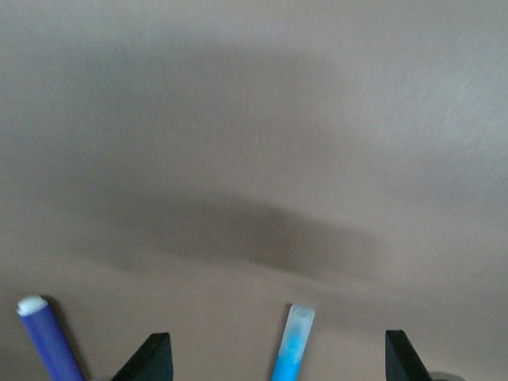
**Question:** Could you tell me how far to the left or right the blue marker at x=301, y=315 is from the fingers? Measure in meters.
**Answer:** 0.011 right

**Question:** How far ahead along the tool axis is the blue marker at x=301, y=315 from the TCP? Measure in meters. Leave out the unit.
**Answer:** 0.058

